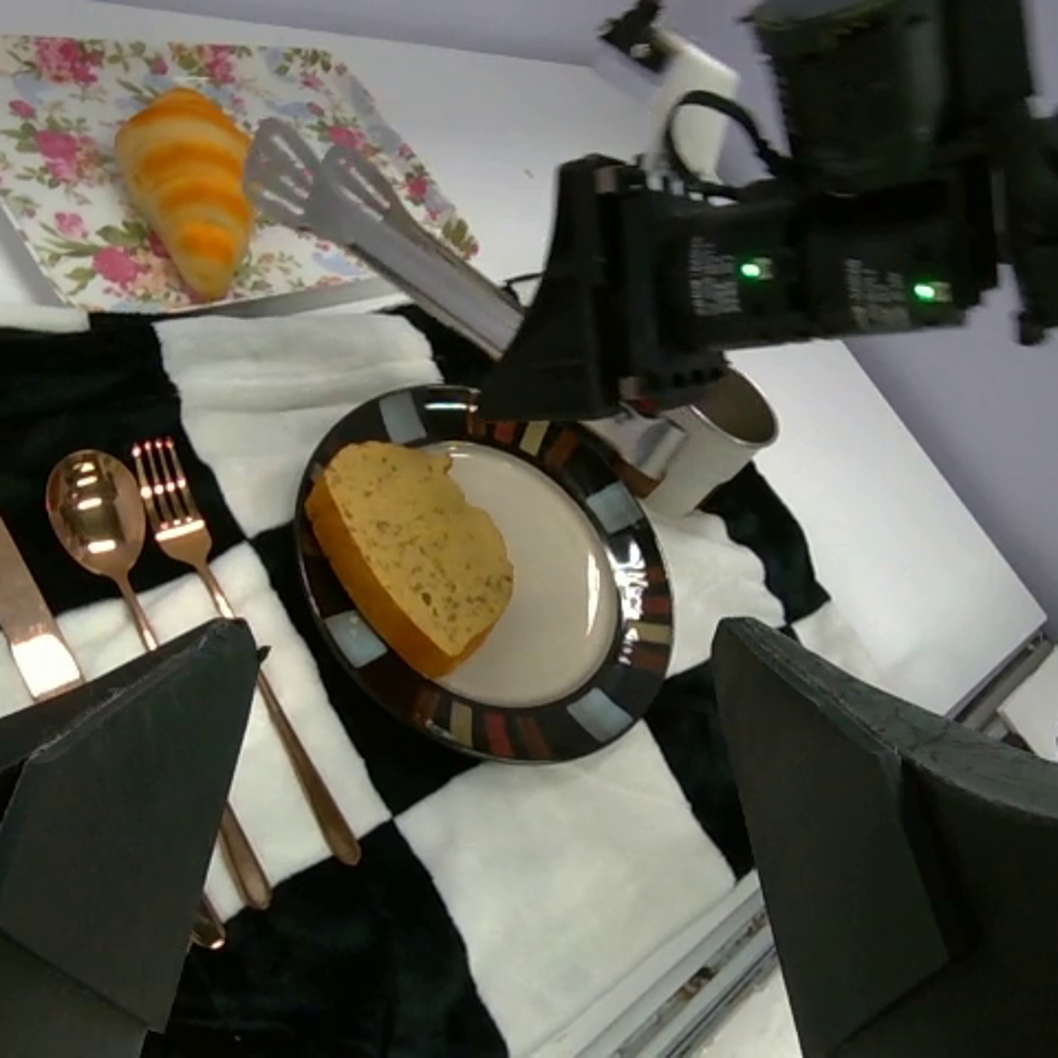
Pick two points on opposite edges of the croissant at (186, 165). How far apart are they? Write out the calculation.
True size ≈ 9.7 cm
Edges: (148, 106), (244, 252)
Size in the image = √((244 − 148)² + (252 − 106)²) = 175 px
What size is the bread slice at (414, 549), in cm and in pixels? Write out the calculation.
True size ≈ 11.7 cm
Edges: (345, 448), (480, 646)
Size in the image = √((480 − 345)² + (646 − 448)²) = 240 px
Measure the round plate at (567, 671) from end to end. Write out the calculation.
True size ≈ 21.7 cm
Edges: (393, 393), (574, 756)
Size in the image = √((574 − 393)² + (756 − 393)²) = 406 px
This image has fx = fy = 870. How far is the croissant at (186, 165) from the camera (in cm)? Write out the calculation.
Depth = focal length × true size ÷ size in the image = 870 × 9.7 ÷ 175 = 48.2 cm
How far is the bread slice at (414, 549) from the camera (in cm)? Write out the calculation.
Depth = focal length × true size ÷ size in the image = 870 × 11.7 ÷ 240 = 42.4 cm
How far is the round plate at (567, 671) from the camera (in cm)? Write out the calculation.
Depth = focal length × true size ÷ size in the image = 870 × 21.7 ÷ 406 = 46.5 cm
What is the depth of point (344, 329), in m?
0.49
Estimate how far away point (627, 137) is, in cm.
84.0
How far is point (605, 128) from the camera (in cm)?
82.5
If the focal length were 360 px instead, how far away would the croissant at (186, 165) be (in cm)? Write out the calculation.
Depth = focal length × true size ÷ size in the image = 360 × 9.7 ÷ 175 = 20.0 cm
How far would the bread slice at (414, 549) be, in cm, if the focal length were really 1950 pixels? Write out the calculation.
Depth = focal length × true size ÷ size in the image = 1950 × 11.7 ÷ 240 = 95.1 cm
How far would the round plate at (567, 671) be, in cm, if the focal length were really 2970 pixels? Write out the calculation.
Depth = focal length × true size ÷ size in the image = 2970 × 21.7 ÷ 406 = 158.7 cm
